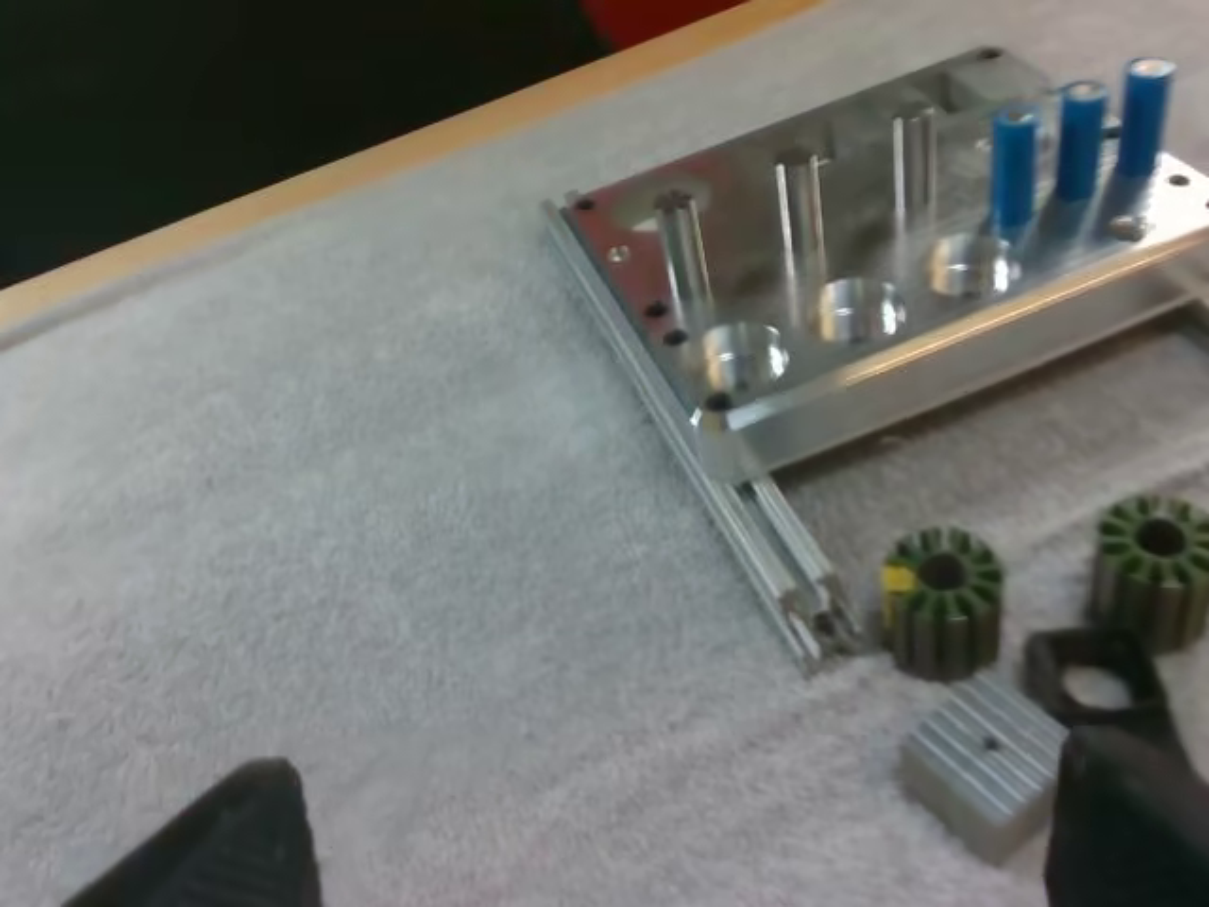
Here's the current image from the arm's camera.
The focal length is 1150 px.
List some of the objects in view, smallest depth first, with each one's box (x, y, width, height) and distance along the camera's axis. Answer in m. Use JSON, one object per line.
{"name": "gray grooved metal block", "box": [899, 673, 168, 192], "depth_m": 0.347}
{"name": "black plastic bracket", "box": [1024, 627, 166, 140], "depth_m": 0.377}
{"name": "blue cylinder", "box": [992, 104, 49, 127], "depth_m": 0.450}
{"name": "blue cylinder", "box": [1054, 81, 55, 121], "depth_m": 0.453}
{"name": "blue cylinder", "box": [1116, 59, 59, 119], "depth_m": 0.456}

